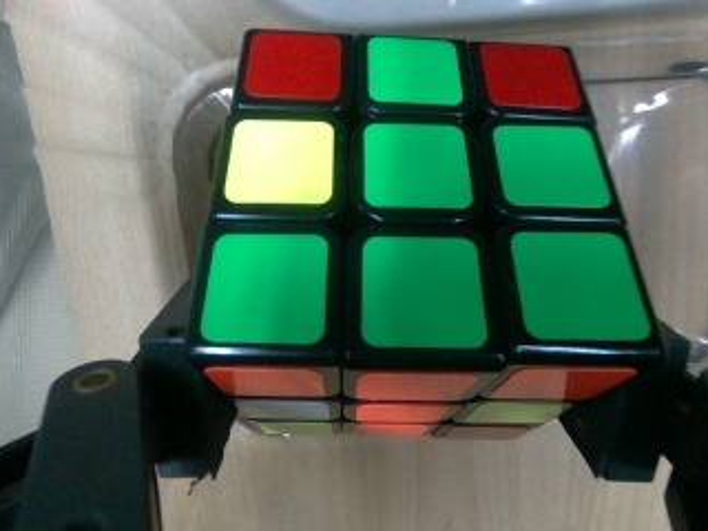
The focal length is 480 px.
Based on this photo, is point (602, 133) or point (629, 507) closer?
point (602, 133)

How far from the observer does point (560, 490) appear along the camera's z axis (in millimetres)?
187

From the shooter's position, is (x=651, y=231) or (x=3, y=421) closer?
(x=651, y=231)

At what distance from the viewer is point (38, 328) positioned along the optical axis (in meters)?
0.229

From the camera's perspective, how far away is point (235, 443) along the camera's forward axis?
173 mm

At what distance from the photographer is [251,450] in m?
0.174

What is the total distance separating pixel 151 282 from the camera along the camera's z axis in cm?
15.8

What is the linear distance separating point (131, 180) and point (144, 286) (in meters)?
0.035

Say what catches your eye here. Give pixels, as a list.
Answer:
- puzzle cube [419, 209]

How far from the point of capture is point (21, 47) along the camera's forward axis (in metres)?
0.140

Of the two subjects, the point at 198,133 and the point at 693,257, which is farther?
the point at 693,257

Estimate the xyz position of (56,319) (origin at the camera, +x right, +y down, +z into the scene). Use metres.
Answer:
(-0.145, 0.026, 0.229)

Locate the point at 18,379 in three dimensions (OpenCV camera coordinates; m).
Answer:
(-0.167, 0.057, 0.233)

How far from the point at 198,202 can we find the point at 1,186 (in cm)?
11.4

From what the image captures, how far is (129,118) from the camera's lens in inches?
5.77

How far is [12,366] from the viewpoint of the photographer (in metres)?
0.231
